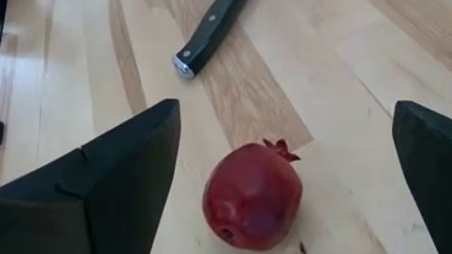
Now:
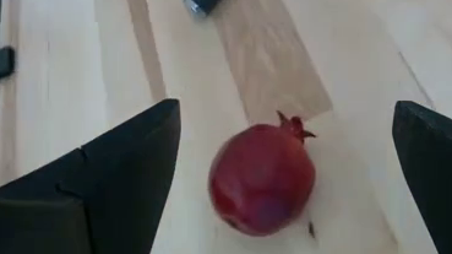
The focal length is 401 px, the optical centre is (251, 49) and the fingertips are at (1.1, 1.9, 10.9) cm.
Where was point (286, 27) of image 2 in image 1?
[266, 79]
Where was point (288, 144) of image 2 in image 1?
[276, 160]
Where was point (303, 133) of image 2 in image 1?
[288, 155]
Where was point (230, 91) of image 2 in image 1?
[219, 136]
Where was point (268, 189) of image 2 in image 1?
[260, 200]
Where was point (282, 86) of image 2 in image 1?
[266, 126]
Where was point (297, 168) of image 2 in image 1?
[285, 182]
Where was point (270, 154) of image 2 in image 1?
[261, 168]
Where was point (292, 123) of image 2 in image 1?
[278, 145]
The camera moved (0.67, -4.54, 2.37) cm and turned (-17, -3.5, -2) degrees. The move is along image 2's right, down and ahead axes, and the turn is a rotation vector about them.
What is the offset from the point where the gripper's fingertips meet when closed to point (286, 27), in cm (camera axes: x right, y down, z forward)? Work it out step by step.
Same point in image 1: (266, 79)
Lens distortion: small
Without the rotation = (266, 79) rotated by (17, 3.5, 2) degrees = (292, -41)
Parallax in y = -41 − 27 = -68 px
Pixels from centre = -41 − 49 = -90 px
Depth = (focal length × move down − pixels from centre × move ahead) ÷ parallax = (401 × (-4.54) − (-90) × 2.37) ÷ (-68) = (-1820.54 − (-213.3)) ÷ (-68) = -1607.24 ÷ (-68) = 23.6 cm
Right of the camera = (x − centre x) × depth ÷ focal length = (286 − 251) × 23.6 ÷ 401 = 2.1 cm
Down from the camera = (y − centre y) × depth ÷ focal length = (27 − 49) × 23.6 ÷ 401 = -1.3 cm
Offset = (right, down, depth) − fingertips = (2.1, -1.3, 23.6) − (1.1, 1.9, 10.9) = (1.0, -3.2, 12.7) cm
Between the fingers? no
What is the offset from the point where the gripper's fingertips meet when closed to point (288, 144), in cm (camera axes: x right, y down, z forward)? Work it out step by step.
Same point in image 1: (276, 160)
Lens distortion: small
Without the rotation = (276, 160) rotated by (17, 3.5, 2) degrees = (298, 40)
Parallax in y = 40 − 144 = -104 px
Pixels from centre = 40 − 49 = -9 px
Depth = (focal length × move down − pixels from centre × move ahead) ÷ parallax = (401 × (-4.54) − (-9) × 2.37) ÷ (-104) = (-1820.54 − (-21.33)) ÷ (-104) = -1799.21 ÷ (-104) = 17.3 cm
Right of the camera = (x − centre x) × depth ÷ focal length = (288 − 251) × 17.3 ÷ 401 = 1.6 cm
Down from the camera = (y − centre y) × depth ÷ focal length = (144 − 49) × 17.3 ÷ 401 = 4.1 cm
Offset = (right, down, depth) − fingertips = (1.6, 4.1, 17.3) − (1.1, 1.9, 10.9) = (0.5, 2.2, 6.4) cm
Between the fingers? no
